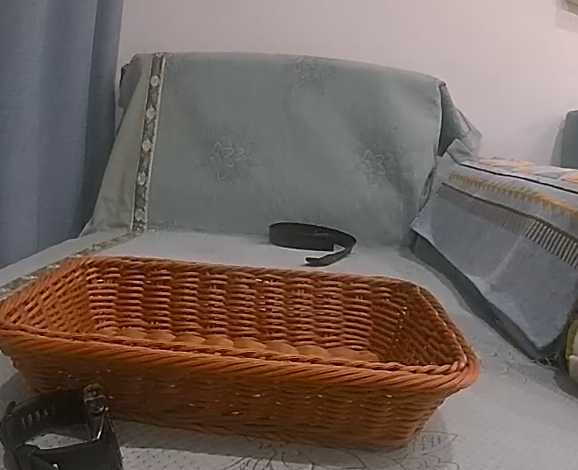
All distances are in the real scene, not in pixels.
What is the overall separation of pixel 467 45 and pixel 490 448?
4.296 ft

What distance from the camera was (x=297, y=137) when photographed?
1.242 meters

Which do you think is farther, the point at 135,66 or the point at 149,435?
the point at 135,66

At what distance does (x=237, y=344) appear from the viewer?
1.353 ft

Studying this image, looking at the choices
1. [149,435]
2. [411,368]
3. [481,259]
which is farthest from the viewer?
[481,259]

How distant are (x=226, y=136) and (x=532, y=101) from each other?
0.852m

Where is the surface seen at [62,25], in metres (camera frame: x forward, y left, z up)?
(1.059, 0.485, 0.484)

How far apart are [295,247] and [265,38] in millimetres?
631

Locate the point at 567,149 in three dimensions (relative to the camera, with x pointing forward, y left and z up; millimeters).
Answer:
(1370, -778, 274)

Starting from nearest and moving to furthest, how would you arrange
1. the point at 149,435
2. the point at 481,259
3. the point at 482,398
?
the point at 149,435 → the point at 482,398 → the point at 481,259

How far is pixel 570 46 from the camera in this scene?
1362 mm

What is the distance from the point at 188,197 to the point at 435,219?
1.805ft

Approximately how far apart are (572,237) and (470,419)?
12.52 inches

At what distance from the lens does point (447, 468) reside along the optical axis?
0.279 meters

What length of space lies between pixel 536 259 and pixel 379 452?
1.394 feet

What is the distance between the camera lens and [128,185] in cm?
122.8

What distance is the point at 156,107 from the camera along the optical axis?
1.259m

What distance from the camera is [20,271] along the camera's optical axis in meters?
0.705

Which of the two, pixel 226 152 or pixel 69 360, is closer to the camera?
pixel 69 360

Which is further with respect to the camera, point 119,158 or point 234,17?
point 234,17

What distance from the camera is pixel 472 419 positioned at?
34.7 centimetres

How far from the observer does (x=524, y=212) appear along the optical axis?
2.347ft

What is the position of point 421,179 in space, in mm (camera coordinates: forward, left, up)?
(1225, -303, 134)
